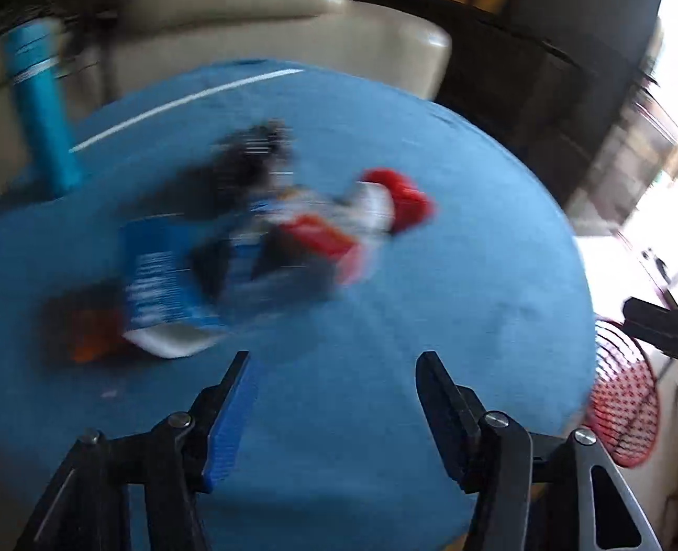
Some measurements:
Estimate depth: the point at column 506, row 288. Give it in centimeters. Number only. 27.6
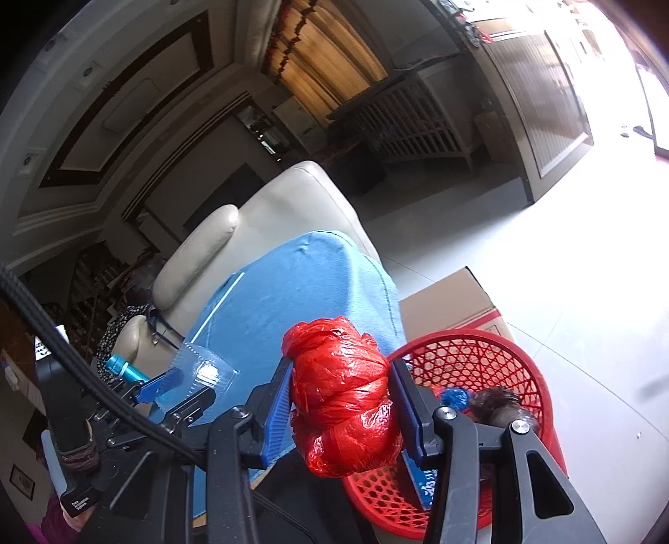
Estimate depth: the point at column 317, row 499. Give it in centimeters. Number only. 25.1
